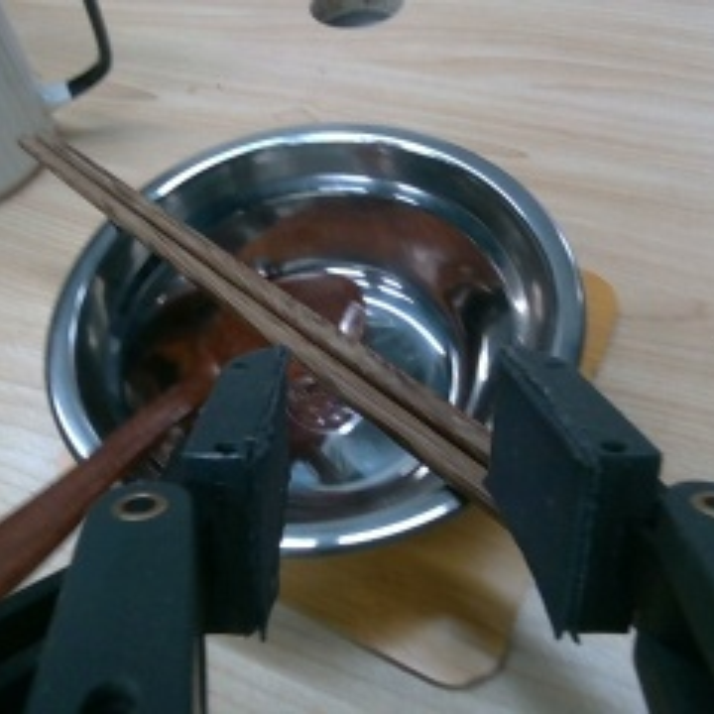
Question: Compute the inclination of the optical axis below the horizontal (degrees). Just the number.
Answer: 56

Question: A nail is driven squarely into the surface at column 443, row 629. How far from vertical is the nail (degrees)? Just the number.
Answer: 1

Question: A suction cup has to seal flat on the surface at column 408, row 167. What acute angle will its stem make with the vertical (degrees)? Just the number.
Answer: 68

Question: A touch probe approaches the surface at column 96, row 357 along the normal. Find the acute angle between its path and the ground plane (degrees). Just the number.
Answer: 21

